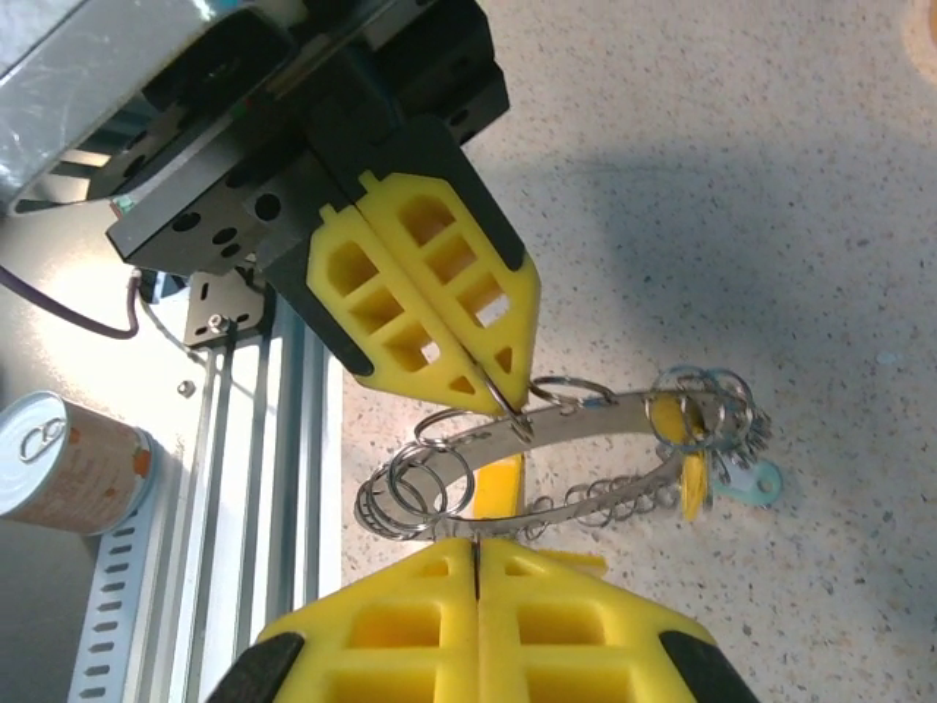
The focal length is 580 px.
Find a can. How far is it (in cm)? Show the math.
Pixel: (66, 462)
Edges: (61, 529), (85, 409)
Apparent span = sqrt((85 - 61)^2 + (529 - 409)^2) = 122 px
Real span: about 7.2 cm
Distance from the camera = focal length * real span / apparent span = 580 * 7.2 / 122 = 34.2 cm
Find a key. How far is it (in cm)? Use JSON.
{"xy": [498, 481], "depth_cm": 28.7}
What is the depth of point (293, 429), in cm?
35.5
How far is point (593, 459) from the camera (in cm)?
28.3
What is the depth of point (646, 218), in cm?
33.4
